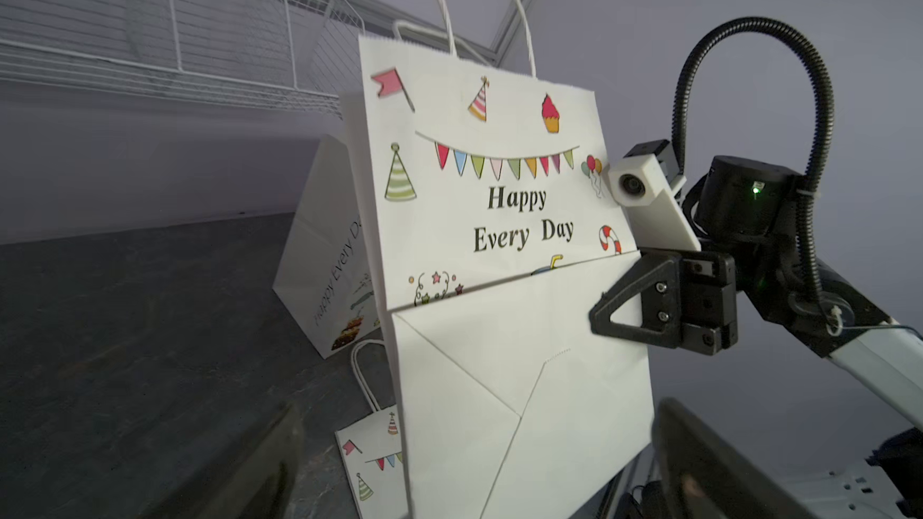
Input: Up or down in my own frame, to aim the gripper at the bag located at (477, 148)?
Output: up
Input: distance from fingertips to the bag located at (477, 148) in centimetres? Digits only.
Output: 14.3
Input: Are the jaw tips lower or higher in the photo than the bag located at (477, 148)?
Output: lower
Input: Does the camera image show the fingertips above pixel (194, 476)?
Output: yes
